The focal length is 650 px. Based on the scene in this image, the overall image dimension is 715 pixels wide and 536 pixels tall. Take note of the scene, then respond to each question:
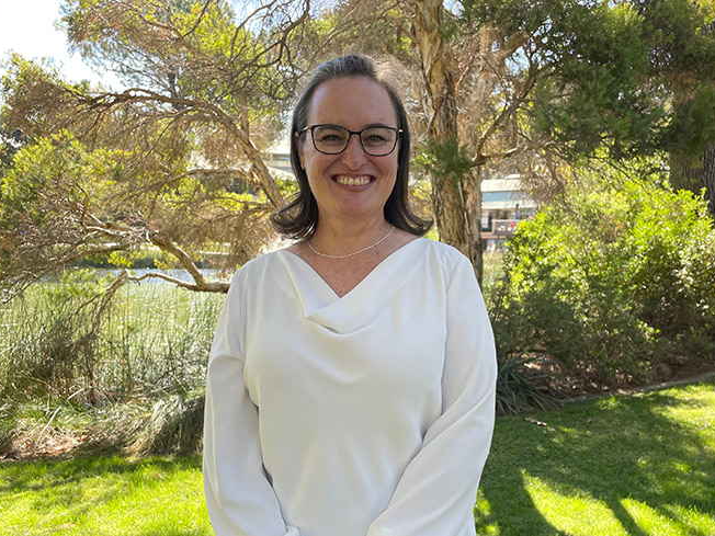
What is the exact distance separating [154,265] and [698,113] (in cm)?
698

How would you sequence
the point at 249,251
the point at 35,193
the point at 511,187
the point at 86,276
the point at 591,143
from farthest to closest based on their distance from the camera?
the point at 511,187 → the point at 249,251 → the point at 86,276 → the point at 35,193 → the point at 591,143

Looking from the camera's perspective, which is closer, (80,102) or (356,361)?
(356,361)

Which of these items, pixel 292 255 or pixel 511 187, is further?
pixel 511 187

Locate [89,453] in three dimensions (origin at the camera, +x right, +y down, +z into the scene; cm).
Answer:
(-219, 151, 522)

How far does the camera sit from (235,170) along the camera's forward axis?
774 cm

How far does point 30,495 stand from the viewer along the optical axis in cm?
428

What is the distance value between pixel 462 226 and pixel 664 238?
3.28 meters

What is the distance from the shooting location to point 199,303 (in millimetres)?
7550

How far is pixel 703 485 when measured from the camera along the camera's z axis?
435cm

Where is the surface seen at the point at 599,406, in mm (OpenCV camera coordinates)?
(2300, 1316, 6230)

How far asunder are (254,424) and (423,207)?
7.09 m

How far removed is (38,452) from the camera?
525 cm

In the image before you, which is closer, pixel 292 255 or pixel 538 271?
pixel 292 255

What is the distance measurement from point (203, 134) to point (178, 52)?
46.9 inches

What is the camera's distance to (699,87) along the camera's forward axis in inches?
200

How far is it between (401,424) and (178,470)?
384 centimetres

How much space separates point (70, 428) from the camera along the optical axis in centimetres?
552

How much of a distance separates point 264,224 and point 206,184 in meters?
1.10

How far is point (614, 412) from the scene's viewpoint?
6005 mm

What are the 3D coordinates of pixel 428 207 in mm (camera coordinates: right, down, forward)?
(924, -792, 8515)

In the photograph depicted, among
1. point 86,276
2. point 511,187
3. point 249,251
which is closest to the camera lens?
point 86,276

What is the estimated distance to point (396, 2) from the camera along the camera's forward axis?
6.02 meters
